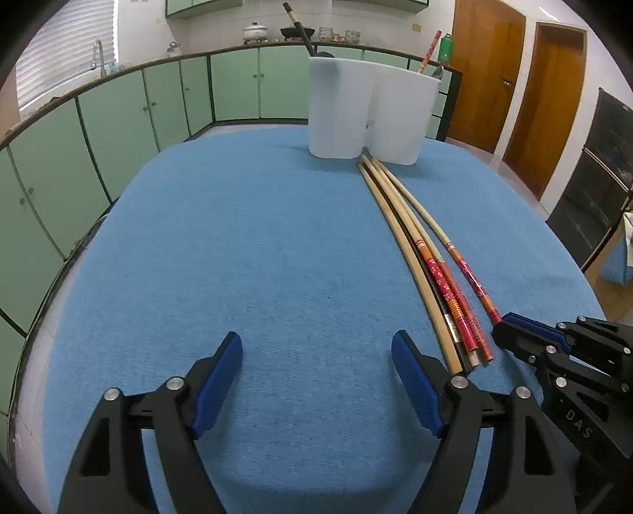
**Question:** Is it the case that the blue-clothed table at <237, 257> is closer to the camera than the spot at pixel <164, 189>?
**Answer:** Yes.

